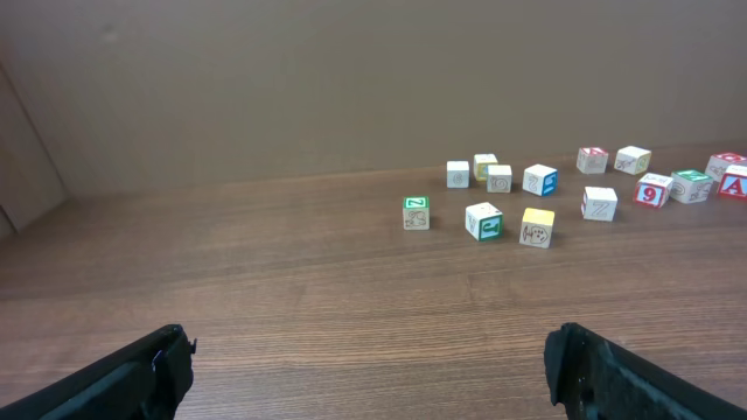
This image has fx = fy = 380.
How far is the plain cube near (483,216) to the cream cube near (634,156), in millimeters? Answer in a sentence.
It comes to 271 mm.
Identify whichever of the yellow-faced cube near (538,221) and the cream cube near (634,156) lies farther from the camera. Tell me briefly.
the cream cube
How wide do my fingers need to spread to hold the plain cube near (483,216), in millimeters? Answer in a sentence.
It measures about 39 mm.
